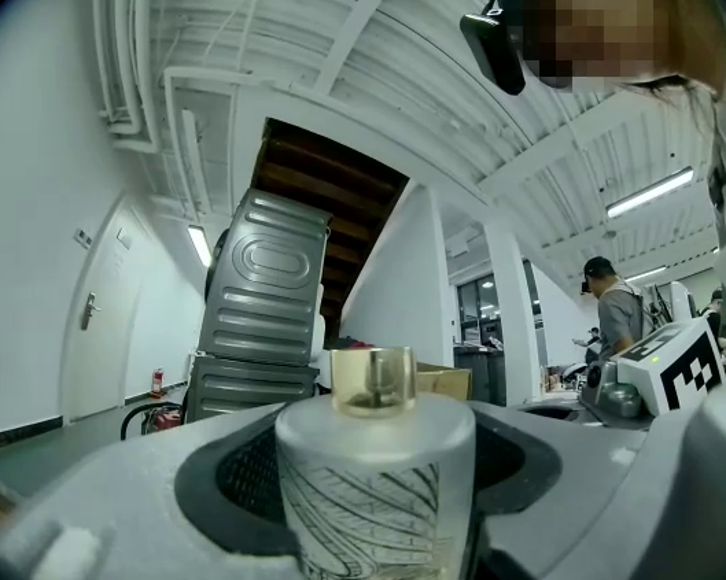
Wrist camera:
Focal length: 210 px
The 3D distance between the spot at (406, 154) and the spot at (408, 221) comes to 59cm.
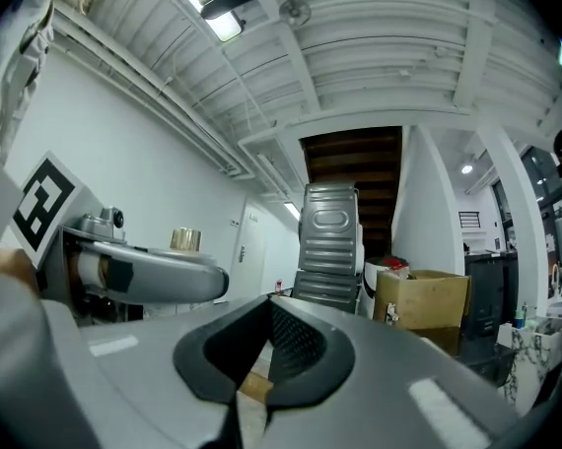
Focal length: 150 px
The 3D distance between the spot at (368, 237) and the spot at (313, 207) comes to 165cm.
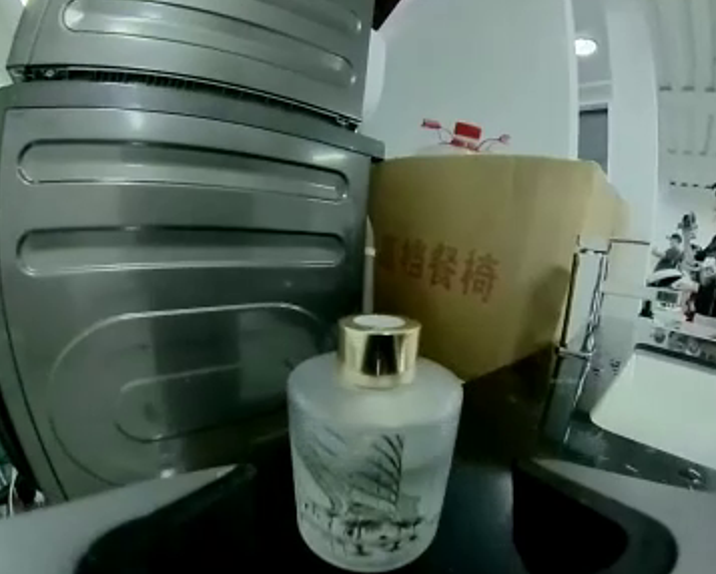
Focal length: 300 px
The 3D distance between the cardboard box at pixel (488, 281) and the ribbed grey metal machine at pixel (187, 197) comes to 49cm.
